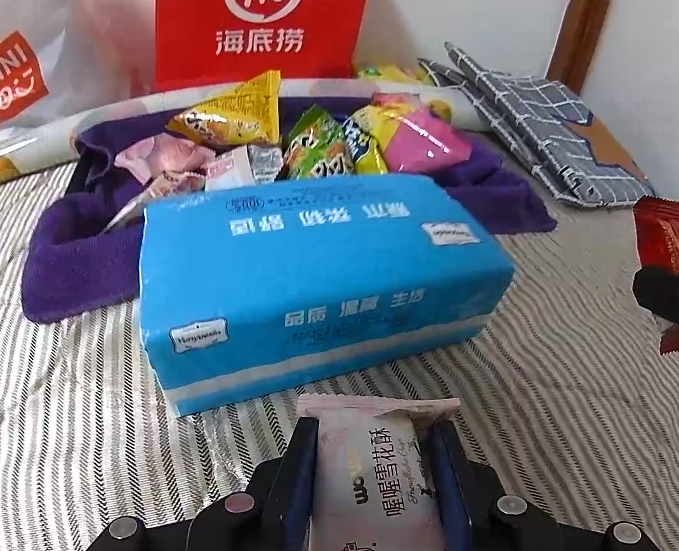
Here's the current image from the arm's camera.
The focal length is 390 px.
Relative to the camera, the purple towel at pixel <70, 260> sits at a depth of 0.169 m.
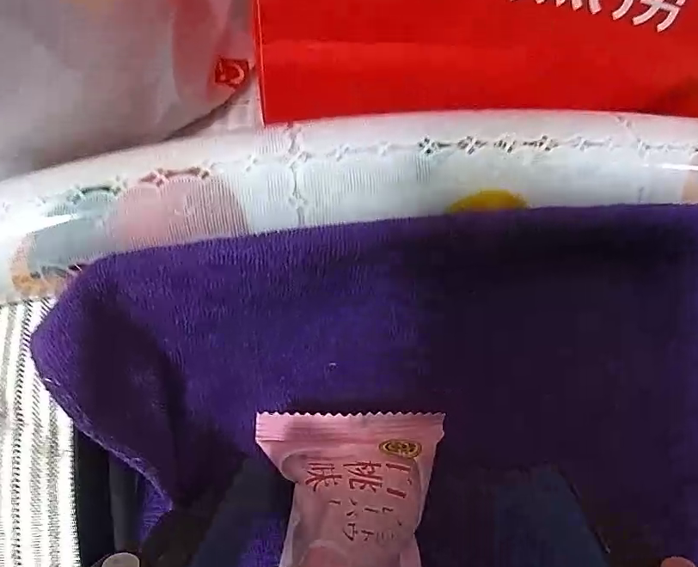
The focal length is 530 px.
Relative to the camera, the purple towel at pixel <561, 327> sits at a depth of 0.174 m.
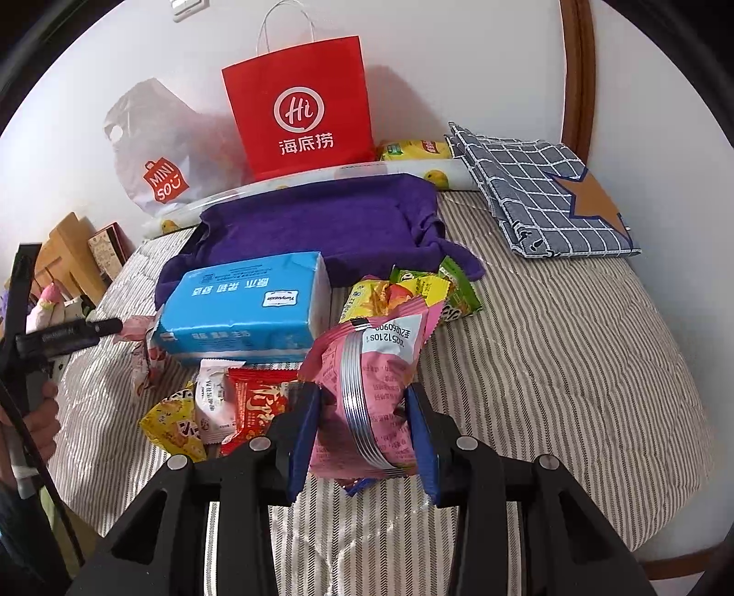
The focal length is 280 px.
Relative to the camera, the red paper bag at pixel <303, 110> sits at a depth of 0.356 m.
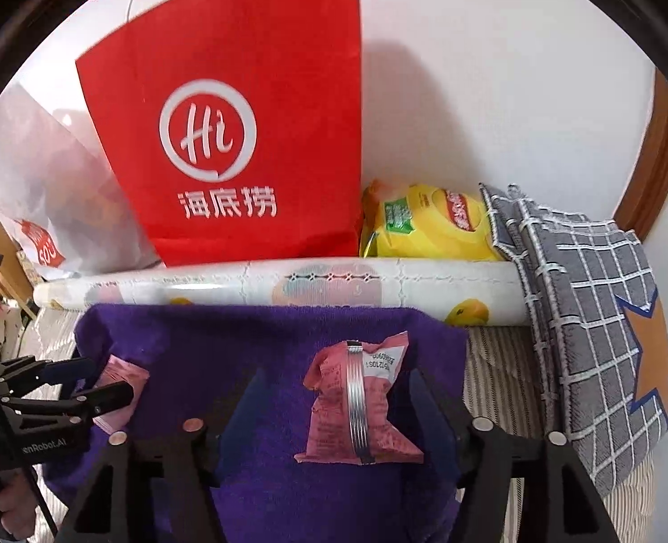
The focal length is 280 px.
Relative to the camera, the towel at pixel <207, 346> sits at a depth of 0.211 m.
